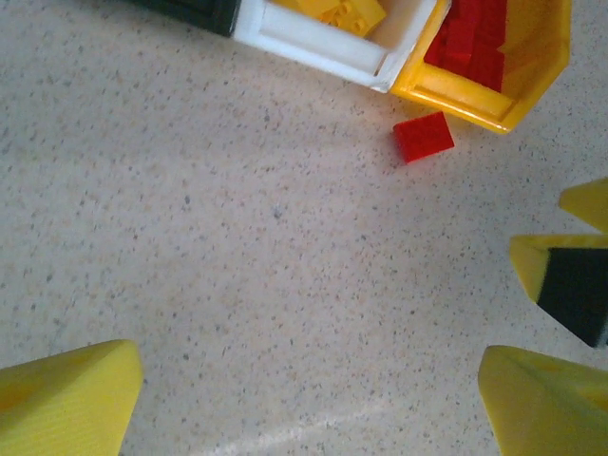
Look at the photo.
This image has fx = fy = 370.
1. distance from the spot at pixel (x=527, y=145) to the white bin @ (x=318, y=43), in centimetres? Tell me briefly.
Around 24.2cm, point to point.
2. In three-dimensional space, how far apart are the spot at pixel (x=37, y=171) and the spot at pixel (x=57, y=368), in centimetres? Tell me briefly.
About 20.2cm.
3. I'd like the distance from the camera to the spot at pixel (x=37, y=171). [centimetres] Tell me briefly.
Approximately 22.7cm.
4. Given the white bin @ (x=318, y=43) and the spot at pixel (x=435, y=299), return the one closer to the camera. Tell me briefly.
The white bin @ (x=318, y=43), it seems.
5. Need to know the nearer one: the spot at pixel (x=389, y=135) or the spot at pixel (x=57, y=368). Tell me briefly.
The spot at pixel (x=57, y=368) is closer.
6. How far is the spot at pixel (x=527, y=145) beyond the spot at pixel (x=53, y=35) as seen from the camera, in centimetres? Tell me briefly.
Estimated 12.5cm.
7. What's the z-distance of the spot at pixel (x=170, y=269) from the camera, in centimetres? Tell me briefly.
About 24.6cm from the camera.
